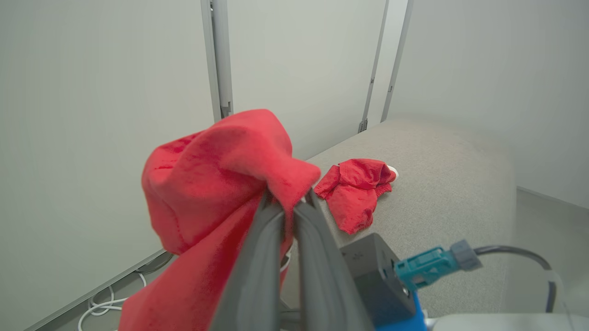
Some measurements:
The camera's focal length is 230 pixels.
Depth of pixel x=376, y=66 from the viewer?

1.375 metres

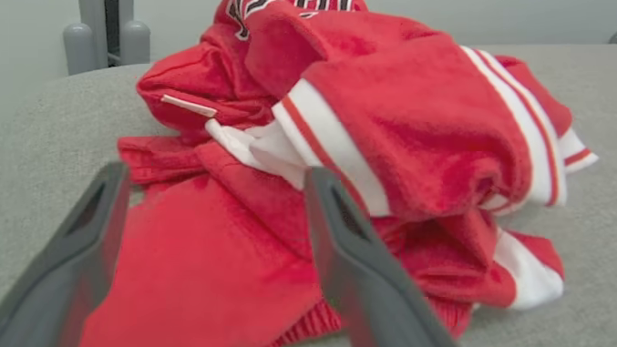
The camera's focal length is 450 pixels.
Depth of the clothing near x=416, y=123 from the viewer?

0.140 metres

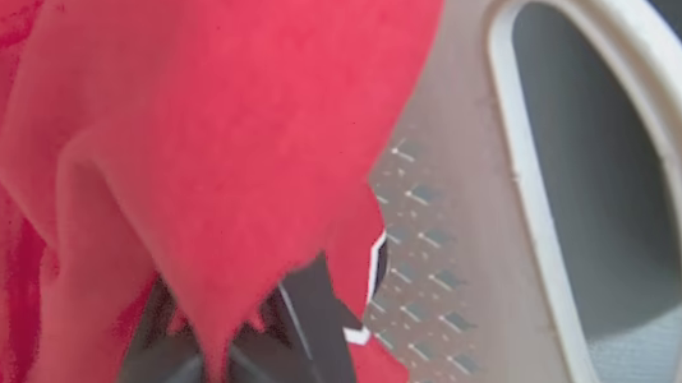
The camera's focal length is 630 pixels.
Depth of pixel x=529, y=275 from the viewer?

0.149 metres

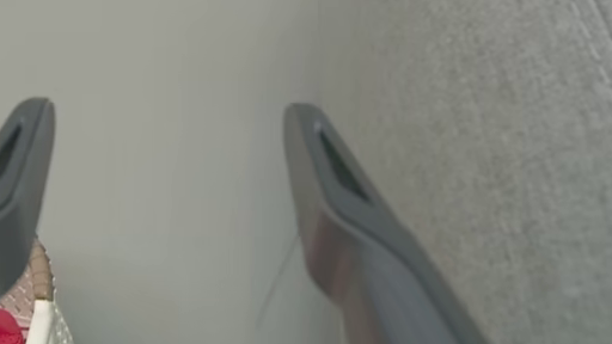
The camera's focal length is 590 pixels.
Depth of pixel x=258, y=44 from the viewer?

0.572 metres

